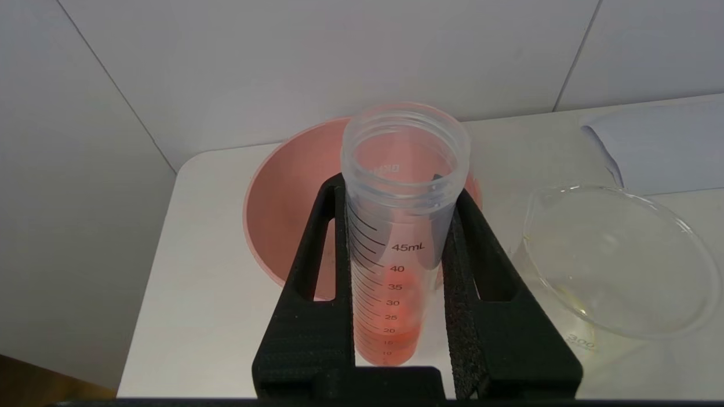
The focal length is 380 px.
The range from the camera to point column 497, row 128 is 374 mm.
Comparing point column 683, row 258 with point column 580, row 50, the nearer to the camera is point column 683, row 258.
Point column 121, row 111 has a depth from the camera of 317 mm.
From point column 580, row 50 to point column 130, row 74 it is 386 mm.
